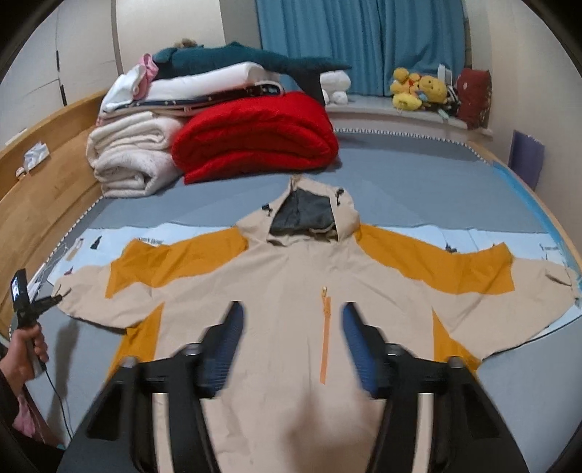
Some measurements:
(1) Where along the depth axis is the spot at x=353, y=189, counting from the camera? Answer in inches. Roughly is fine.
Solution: 24 inches
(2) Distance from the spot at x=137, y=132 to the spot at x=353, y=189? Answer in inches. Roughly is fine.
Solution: 34 inches
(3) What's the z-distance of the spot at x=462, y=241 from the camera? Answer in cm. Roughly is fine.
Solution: 41 centimetres
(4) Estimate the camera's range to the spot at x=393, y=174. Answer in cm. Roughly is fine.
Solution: 65 centimetres
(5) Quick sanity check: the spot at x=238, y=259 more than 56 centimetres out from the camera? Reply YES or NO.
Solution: NO
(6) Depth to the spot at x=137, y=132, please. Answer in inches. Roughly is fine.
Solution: 26 inches
